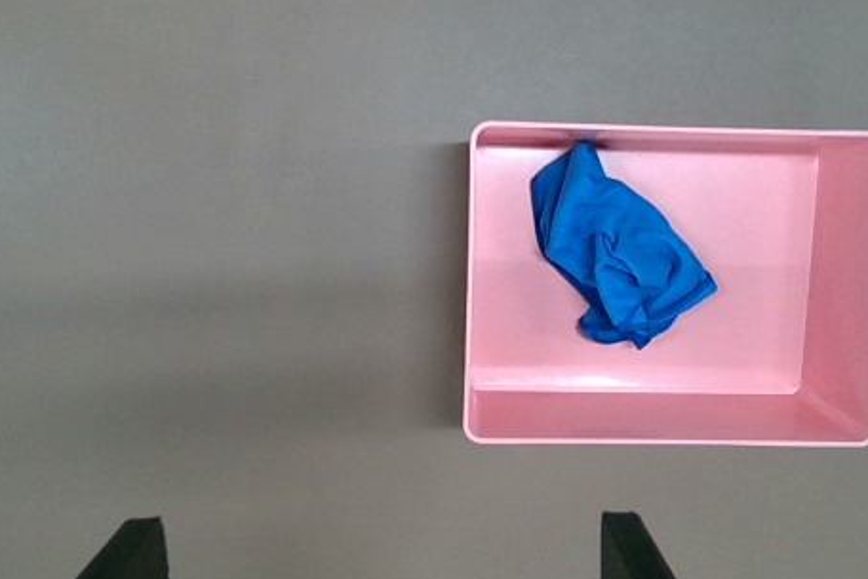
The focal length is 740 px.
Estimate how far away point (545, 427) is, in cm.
59.2
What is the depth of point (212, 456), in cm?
66.5
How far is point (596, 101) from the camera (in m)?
0.63
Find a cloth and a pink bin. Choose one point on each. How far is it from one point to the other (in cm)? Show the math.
Cloth: pixel (604, 237), depth: about 59.4 cm
Pink bin: pixel (785, 210), depth: about 64.1 cm
Offset in the image plane: about 17.2 cm
Depth offset = 64.1 - 59.4 = 4.7 cm
Distance = sqrt(offset in the image plane^2 + depth offset^2) = sqrt(17.2^2 + 4.7^2) = 17.8 cm
